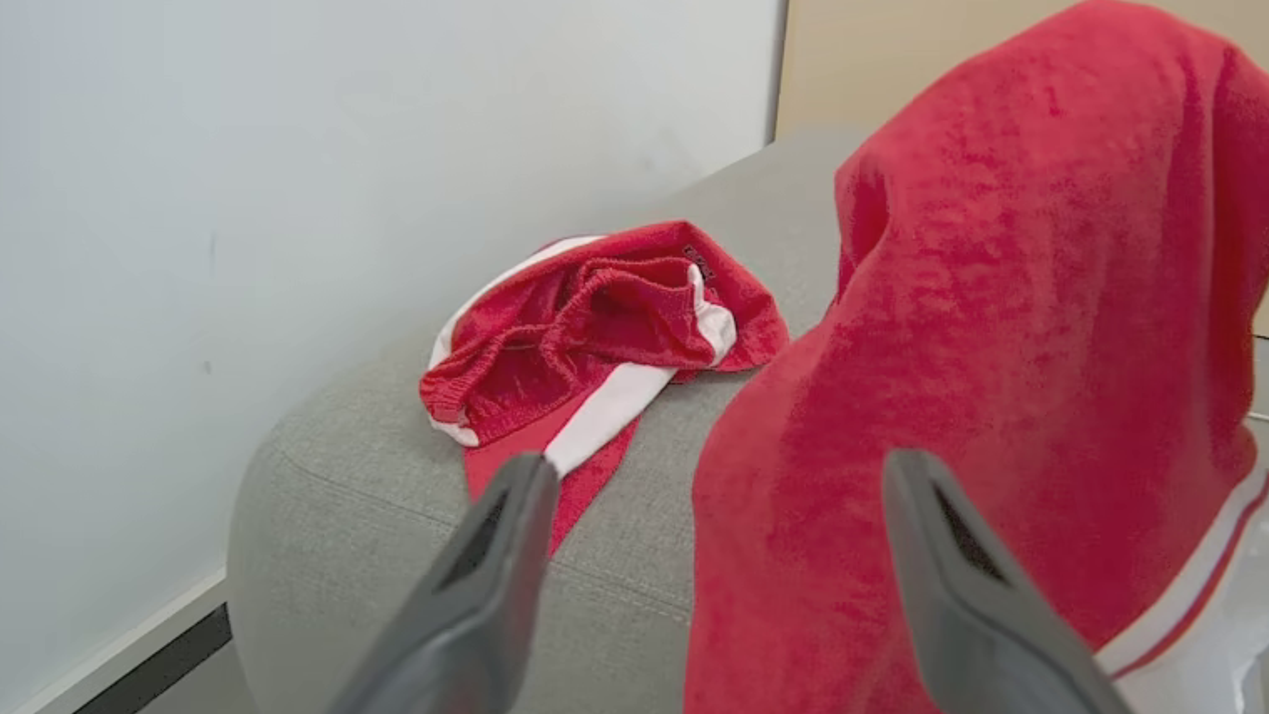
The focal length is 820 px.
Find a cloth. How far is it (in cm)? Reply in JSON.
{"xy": [1067, 196], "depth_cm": 18.2}
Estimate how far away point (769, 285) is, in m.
0.57
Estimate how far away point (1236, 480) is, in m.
0.21
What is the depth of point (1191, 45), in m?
0.18
